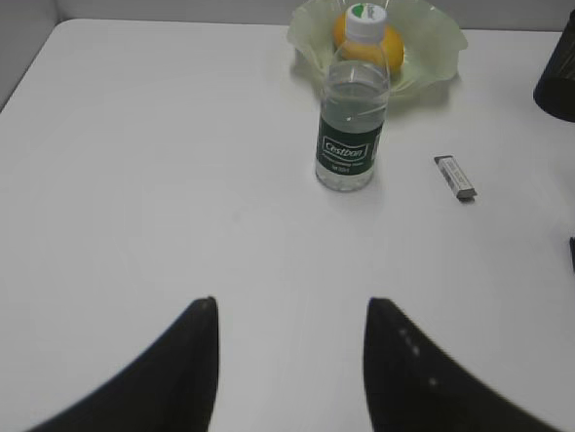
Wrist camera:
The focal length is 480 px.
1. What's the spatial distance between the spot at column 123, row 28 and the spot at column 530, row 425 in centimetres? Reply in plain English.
Around 70 centimetres, point to point.
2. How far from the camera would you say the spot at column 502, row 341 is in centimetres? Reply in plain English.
About 38 centimetres.
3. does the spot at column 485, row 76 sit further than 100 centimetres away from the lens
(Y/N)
N
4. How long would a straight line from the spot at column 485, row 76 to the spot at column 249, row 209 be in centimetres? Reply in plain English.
My estimate is 37 centimetres.
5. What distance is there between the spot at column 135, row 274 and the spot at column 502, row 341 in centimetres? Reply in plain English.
About 30 centimetres apart.
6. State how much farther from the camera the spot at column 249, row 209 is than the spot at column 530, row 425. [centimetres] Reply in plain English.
The spot at column 249, row 209 is 39 centimetres farther back.
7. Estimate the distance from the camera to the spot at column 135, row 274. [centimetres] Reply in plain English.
Approximately 40 centimetres.
